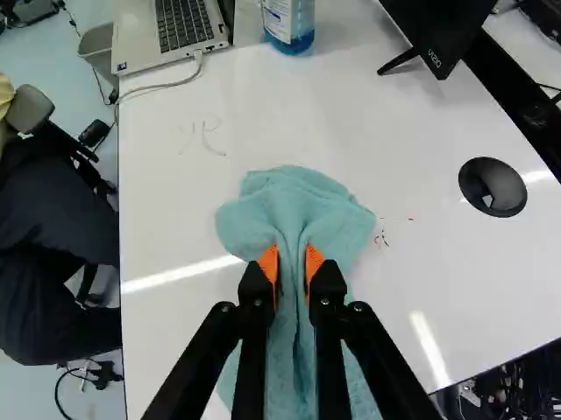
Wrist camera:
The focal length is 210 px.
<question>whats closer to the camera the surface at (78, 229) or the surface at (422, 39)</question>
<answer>surface at (422, 39)</answer>
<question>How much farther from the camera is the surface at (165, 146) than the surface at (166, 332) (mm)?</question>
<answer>87</answer>
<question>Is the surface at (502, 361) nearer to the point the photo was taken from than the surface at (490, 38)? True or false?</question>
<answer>True</answer>
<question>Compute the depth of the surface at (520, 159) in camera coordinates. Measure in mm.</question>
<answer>289</answer>
